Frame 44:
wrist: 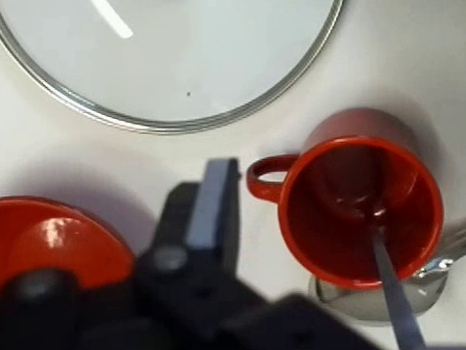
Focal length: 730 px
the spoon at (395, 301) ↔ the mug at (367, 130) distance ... 3.8 in
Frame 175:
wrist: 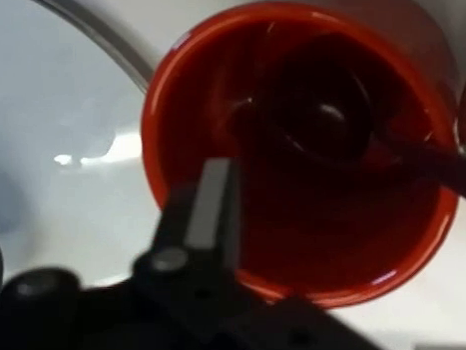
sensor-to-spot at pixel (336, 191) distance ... 10.5 in
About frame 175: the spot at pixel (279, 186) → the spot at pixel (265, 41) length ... 2.0 in
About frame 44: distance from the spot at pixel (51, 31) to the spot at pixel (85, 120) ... 2.6 in
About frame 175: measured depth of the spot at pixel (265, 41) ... 10.0 in
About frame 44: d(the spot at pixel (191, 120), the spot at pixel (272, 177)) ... 2.7 in
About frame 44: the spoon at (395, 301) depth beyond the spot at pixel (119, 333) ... 11.7 in
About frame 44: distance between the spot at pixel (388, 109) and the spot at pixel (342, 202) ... 2.7 in
